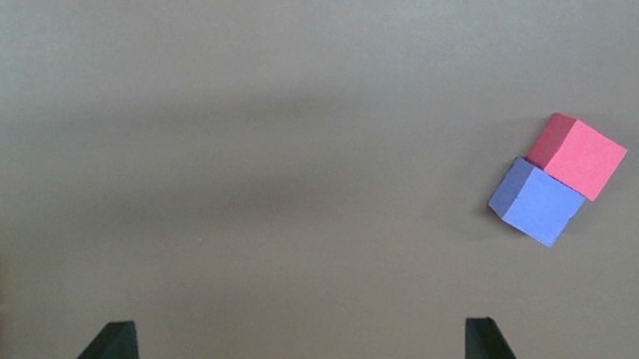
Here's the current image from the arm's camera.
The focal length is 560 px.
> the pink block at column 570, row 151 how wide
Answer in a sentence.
It's about 7.6 centimetres across.
